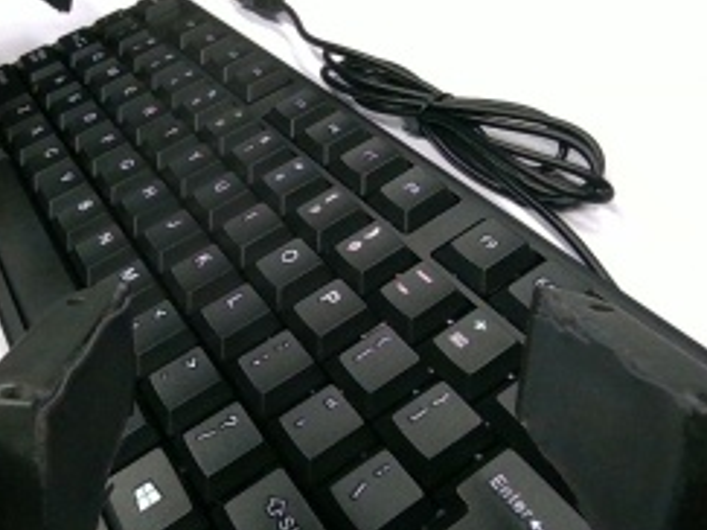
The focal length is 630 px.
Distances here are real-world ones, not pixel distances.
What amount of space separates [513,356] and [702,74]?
0.518 ft

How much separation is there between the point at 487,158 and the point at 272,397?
108 millimetres

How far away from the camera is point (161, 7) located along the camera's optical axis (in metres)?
0.280

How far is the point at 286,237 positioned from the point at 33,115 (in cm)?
13.1

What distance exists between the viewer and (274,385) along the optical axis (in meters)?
0.140

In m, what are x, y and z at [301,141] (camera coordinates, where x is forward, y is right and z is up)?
(0.203, -0.017, 0.039)

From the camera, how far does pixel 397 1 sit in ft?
0.985

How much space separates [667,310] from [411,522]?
9.3 cm

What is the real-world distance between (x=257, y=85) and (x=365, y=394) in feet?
0.428

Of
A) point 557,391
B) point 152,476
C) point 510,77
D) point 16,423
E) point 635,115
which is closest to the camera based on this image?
point 16,423

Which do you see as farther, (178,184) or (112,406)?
(178,184)

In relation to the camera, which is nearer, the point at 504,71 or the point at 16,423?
the point at 16,423

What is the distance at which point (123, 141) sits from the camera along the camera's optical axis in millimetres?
212

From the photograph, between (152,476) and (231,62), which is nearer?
(152,476)

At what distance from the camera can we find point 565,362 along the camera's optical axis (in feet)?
0.283

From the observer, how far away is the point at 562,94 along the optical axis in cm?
24.0

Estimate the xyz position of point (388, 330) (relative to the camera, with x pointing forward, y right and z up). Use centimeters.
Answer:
(14.7, 0.7, -1.5)

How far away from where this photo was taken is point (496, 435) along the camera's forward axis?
0.132m

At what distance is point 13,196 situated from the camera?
20.0 cm

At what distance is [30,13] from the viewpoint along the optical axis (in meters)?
0.334

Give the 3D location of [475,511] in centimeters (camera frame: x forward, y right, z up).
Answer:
(11.9, 2.2, -4.5)

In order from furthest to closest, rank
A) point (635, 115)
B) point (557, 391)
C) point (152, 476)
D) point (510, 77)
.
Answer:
point (510, 77), point (635, 115), point (152, 476), point (557, 391)

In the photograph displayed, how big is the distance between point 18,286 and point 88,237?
2.5cm
